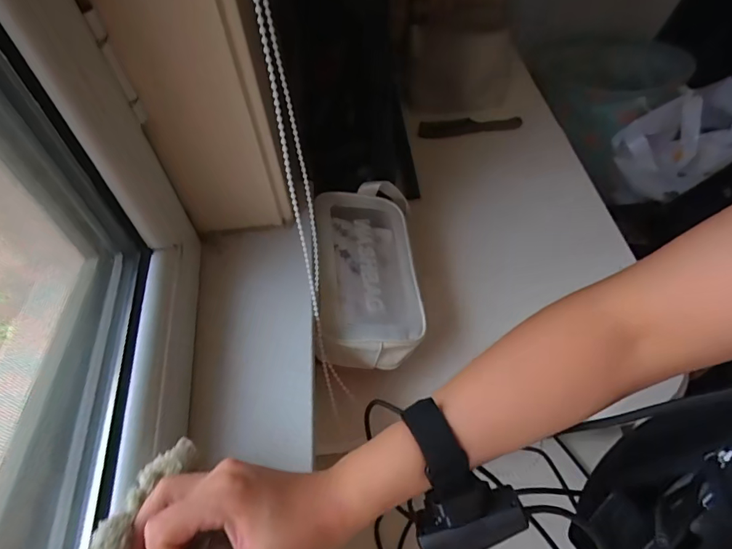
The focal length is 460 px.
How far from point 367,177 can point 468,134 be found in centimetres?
22.7

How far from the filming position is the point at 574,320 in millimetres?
295

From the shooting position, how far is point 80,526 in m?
0.290

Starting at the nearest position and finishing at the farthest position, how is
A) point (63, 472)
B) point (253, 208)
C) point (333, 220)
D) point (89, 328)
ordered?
1. point (63, 472)
2. point (89, 328)
3. point (253, 208)
4. point (333, 220)

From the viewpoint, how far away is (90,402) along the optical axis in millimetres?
336

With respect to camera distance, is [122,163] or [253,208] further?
[253,208]

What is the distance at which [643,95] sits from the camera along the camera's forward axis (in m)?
0.868

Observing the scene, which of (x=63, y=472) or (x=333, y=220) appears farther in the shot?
(x=333, y=220)

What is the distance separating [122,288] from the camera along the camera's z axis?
1.303ft

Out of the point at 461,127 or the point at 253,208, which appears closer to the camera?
the point at 253,208

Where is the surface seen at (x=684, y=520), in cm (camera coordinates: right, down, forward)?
(23.9, 18.4, 34.1)

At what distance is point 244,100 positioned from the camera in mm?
408

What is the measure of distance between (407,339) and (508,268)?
33.2 centimetres

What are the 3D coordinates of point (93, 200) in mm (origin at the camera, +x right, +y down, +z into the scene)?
(-221, -60, 370)

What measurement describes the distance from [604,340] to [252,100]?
0.344 metres

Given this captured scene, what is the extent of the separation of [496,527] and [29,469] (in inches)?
12.04

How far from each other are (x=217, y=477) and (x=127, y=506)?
0.211 feet

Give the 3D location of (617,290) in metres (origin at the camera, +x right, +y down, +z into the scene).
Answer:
(0.159, 0.010, 0.288)

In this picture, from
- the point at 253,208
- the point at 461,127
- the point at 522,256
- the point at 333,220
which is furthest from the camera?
the point at 461,127

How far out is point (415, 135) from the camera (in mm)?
876

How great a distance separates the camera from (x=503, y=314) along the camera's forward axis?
0.736 meters

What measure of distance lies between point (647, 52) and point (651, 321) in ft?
3.698

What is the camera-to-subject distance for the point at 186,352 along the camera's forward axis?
0.432m
